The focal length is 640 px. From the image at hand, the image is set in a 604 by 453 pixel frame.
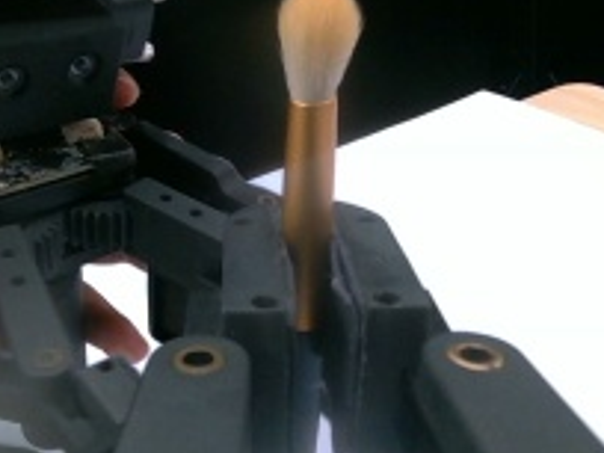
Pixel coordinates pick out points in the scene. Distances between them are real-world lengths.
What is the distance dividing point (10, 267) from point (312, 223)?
0.08m

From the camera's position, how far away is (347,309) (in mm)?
82

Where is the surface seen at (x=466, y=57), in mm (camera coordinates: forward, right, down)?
(1438, 356, -369)

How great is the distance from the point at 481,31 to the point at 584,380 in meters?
1.25

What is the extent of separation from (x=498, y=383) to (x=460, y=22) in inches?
56.39

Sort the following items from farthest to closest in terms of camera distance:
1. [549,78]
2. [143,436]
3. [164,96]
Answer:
[549,78]
[164,96]
[143,436]

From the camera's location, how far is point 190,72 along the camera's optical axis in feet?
3.74

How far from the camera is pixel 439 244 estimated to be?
0.41m

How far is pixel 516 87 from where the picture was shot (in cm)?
154.1

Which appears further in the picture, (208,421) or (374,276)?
(374,276)

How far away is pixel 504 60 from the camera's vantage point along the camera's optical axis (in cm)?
149.0

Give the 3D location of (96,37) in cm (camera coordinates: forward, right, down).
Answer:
(15.7, -5.2, -4.8)

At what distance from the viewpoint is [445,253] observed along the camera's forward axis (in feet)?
1.33

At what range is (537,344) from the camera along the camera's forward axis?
1.080ft

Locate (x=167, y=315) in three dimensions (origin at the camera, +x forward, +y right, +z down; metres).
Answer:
(0.206, -0.044, 0.029)

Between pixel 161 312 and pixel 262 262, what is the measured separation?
5.06 inches

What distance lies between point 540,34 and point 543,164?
1074 mm

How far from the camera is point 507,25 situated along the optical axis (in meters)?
1.45

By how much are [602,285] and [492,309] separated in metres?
0.06

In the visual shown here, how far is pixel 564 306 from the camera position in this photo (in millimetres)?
349

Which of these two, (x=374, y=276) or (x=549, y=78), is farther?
(x=549, y=78)

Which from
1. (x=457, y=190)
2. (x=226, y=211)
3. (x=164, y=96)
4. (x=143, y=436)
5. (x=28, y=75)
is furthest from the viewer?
(x=164, y=96)

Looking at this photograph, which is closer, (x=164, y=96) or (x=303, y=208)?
(x=303, y=208)
